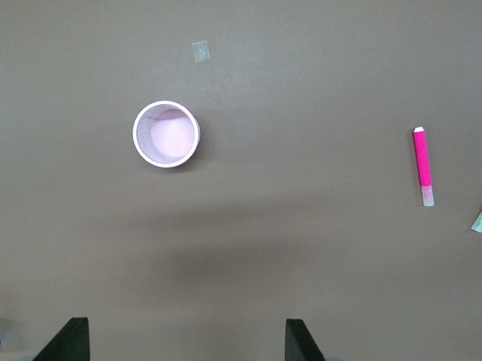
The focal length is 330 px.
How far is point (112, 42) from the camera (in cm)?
52.2
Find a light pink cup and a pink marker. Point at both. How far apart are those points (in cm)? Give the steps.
Light pink cup: pixel (167, 132), depth ≈ 54.3 cm
Pink marker: pixel (419, 136), depth ≈ 52.7 cm
Difference across the image ≈ 40.4 cm
Depth difference = 54.3 - 52.7 = 1.6 cm
Straight-line distance = √(difference across the image² + depth difference²) = √(40.4² + 1.6²) = 40.4 cm
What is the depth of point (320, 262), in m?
0.586
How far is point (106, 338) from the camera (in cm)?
63.4
